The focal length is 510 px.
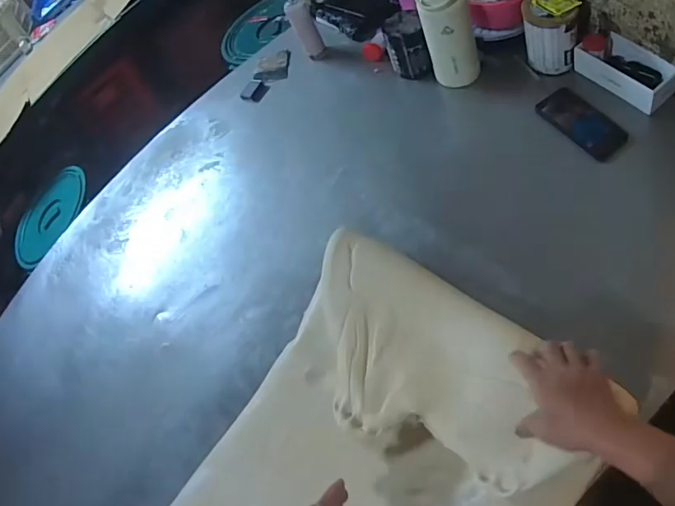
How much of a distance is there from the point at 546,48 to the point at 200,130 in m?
0.770

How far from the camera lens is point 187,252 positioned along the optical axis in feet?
3.183

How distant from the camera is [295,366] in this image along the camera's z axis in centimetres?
73.9

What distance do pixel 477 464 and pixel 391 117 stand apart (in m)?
0.666

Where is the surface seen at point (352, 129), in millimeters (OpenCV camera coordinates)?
(23, -241, 978)

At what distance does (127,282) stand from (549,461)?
865mm

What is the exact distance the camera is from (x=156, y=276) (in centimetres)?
98.5

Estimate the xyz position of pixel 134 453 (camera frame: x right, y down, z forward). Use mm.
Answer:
(-394, 349, 825)

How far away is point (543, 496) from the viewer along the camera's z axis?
0.519 m

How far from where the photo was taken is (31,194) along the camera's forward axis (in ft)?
6.355

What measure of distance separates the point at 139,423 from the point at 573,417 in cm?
73.7

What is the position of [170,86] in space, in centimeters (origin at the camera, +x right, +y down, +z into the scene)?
(-73.2, -67.6, 196.3)

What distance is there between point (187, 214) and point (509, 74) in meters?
0.702

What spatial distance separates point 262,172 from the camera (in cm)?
100.2

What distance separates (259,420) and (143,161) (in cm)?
73.0

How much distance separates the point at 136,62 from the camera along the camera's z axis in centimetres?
186.9

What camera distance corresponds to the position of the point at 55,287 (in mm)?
1092

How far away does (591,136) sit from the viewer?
28.44 inches
